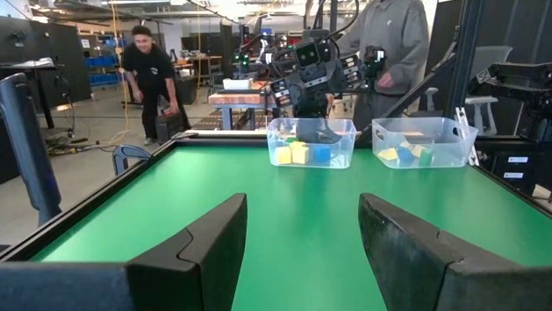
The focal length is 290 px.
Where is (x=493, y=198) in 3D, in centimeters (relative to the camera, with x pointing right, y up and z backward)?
(37.5, -7.5, -47.8)

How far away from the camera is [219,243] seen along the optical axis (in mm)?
70

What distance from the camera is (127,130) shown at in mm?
3938

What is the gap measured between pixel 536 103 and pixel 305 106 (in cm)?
57.1

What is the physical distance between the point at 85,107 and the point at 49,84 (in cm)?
162.7

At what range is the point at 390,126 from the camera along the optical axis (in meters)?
0.709

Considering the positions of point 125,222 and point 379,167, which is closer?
point 125,222

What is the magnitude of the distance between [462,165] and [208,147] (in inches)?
24.36

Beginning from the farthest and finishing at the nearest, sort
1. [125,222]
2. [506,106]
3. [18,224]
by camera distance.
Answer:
[506,106], [18,224], [125,222]

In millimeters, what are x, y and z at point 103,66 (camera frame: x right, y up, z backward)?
(-2773, 1429, -4579)

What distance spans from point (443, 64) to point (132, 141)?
3558 mm

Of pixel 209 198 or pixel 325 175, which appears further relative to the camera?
pixel 325 175

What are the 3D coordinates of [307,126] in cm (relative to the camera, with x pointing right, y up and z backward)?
(8.0, 7.2, -72.2)

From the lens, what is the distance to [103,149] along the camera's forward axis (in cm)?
333.8

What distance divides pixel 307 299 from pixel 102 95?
6128 mm

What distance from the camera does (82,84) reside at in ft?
13.211

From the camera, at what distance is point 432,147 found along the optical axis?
0.593 metres

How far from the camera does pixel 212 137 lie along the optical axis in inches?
32.70

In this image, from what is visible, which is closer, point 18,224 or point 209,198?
point 209,198

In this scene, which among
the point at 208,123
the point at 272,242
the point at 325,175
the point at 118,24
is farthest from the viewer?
the point at 118,24

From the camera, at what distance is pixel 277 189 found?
53.5 cm

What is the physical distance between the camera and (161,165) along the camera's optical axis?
66.4cm

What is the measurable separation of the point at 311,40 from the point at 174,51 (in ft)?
15.411
